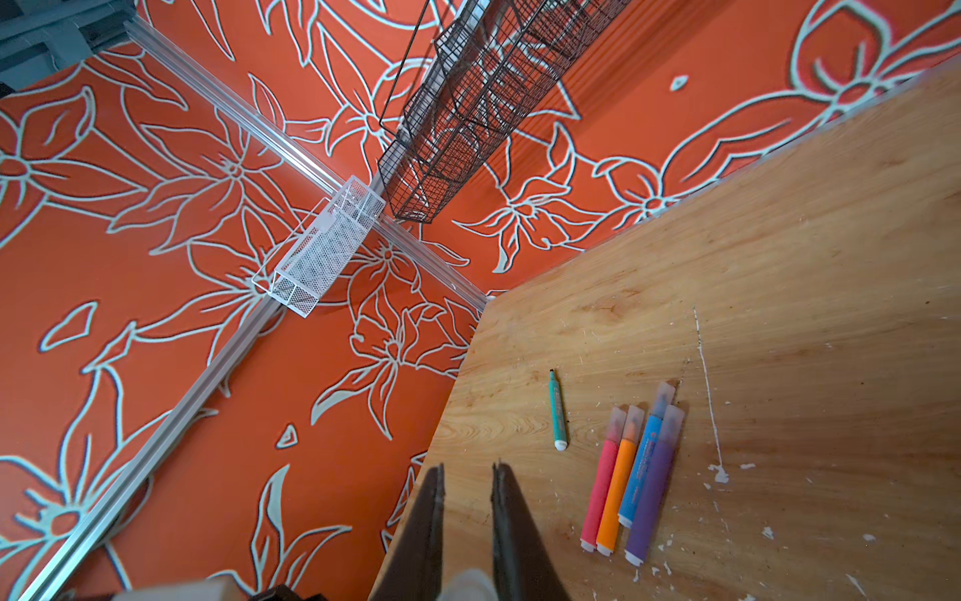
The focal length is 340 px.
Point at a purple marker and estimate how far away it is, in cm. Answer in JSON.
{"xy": [662, 458], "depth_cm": 31.1}
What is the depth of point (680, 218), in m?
0.486
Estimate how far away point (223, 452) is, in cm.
58.1
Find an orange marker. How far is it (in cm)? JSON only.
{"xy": [635, 414], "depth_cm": 35.9}
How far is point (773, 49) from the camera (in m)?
0.374
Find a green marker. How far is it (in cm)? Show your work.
Position in the image: (555, 386)
Edges: (554, 371), (562, 450)
Size in pixels = √((562 − 554)² + (450 − 371)²) = 79 px
Actual size ≈ 11.3 cm
Distance from the camera = focal length × actual size ÷ size in pixels = 340 × 11.3 ÷ 79 = 48.6 cm
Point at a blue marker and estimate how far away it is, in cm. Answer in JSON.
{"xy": [665, 391], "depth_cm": 34.7}
